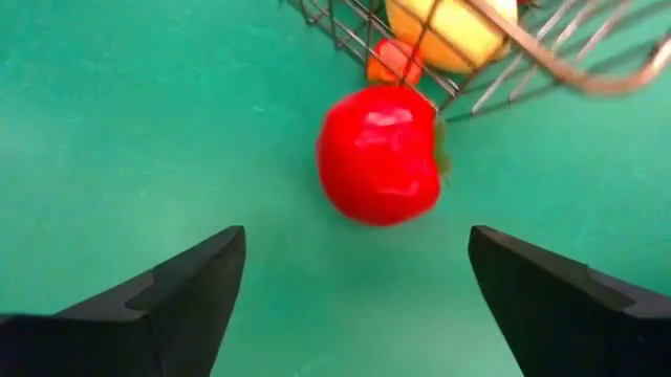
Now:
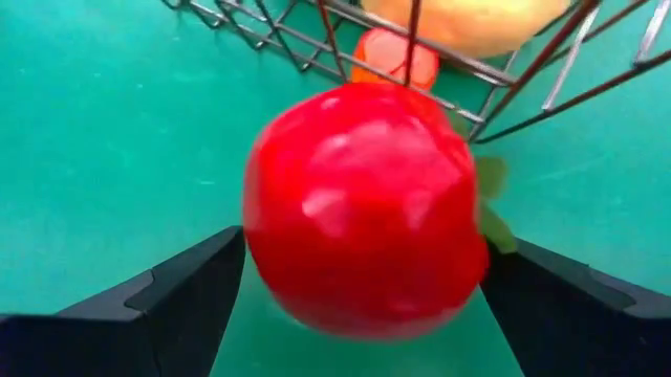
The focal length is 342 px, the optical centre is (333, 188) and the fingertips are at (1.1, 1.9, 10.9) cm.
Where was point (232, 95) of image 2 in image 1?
[284, 52]
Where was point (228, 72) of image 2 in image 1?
[284, 34]
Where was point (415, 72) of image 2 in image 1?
[409, 74]
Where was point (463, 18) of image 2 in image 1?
[443, 48]
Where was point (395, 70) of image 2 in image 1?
[398, 69]
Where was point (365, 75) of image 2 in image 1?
[378, 65]
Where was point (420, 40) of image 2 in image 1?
[415, 60]
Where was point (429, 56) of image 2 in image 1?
[418, 65]
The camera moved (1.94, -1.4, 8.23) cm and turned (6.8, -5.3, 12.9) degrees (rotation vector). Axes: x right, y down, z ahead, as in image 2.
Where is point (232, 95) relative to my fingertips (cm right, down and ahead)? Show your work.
In image 1: (284, 52)
Lens distortion: small
Corrected for the turn = (284, 52) rotated by (-6.8, 5.3, -12.9) degrees = (294, 108)
Parallax in x = 294 - 232 = 62 px
Pixels from centre = 294 - 333 = -39 px
Depth = (focal length · move right - pixels from centre · move ahead) / parallax = (342 · 1.94 - (-39) · 8.23) / 62 = (663.48 - (-320.97)) / 62 = 984.45 / 62 = 15.9 cm
Right of the camera = (x - centre x) · depth / focal length = (232 - 333) · 15.9 / 342 = -4.7 cm
Down from the camera = (y - centre y) · depth / focal length = (95 - 188) · 15.9 / 342 = -4.3 cm
Offset = (right, down, depth) - fingertips = (-4.7, -4.3, 15.9) - (1.1, 1.9, 10.9) = (-5.8, -6.2, 5.0) cm
If I closed now, would that point be between the fingertips? no
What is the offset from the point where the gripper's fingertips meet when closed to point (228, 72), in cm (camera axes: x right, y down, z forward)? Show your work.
In image 1: (284, 34)
Lens distortion: small
Corrected for the turn = (284, 34) rotated by (-6.8, 5.3, -12.9) degrees = (290, 92)
Parallax in x = 290 - 228 = 62 px
Pixels from centre = 290 - 333 = -43 px
Depth = (focal length · move right - pixels from centre · move ahead) / parallax = (342 · 1.94 - (-43) · 8.23) / 62 = (663.48 - (-353.89)) / 62 = 1017.37 / 62 = 16.4 cm
Right of the camera = (x - centre x) · depth / focal length = (228 - 333) · 16.4 / 342 = -5.0 cm
Down from the camera = (y - centre y) · depth / focal length = (72 - 188) · 16.4 / 342 = -5.6 cm
Offset = (right, down, depth) - fingertips = (-5.0, -5.6, 16.4) - (1.1, 1.9, 10.9) = (-6.1, -7.5, 5.5) cm
If I closed now, would that point be between the fingertips? no
